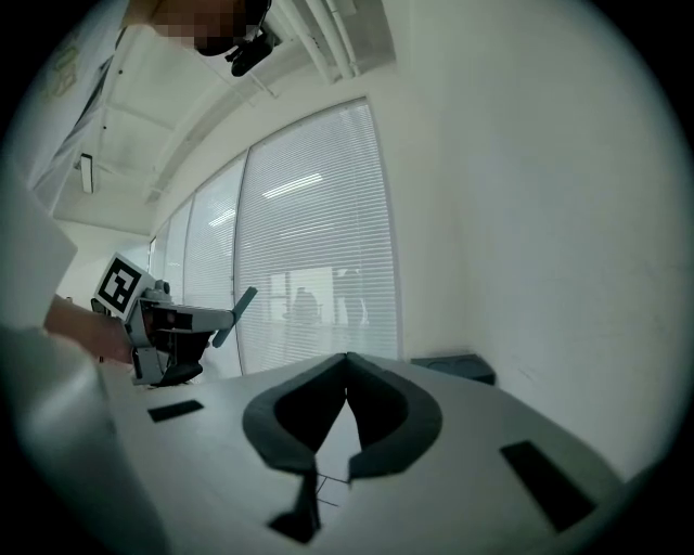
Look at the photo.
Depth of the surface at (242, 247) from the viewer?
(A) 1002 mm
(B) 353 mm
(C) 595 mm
A
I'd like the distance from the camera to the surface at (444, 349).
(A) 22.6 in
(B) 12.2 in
A
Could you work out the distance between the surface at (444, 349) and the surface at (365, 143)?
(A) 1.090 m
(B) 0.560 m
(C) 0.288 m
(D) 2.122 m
A
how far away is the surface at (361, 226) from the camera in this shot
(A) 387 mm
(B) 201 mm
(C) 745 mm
C
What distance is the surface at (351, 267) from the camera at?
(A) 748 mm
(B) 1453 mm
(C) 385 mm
A
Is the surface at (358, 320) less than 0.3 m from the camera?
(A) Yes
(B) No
B
